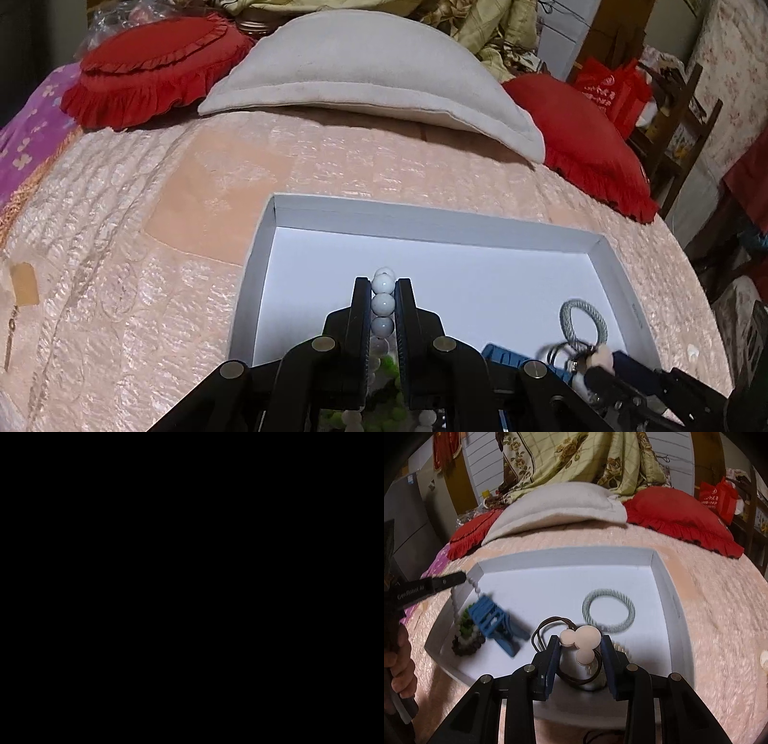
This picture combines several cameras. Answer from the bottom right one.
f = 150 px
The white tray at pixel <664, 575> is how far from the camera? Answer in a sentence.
Seen from the camera, the white tray at pixel <664, 575> lies at a depth of 157 millimetres.
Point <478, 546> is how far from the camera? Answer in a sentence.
Seen from the camera, point <478, 546> lies at a depth of 408 millimetres.
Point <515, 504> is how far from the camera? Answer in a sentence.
Seen from the camera, point <515, 504> lies at a depth of 352 millimetres.
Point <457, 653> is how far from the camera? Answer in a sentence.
Seen from the camera, point <457, 653> lies at a depth of 150 millimetres.
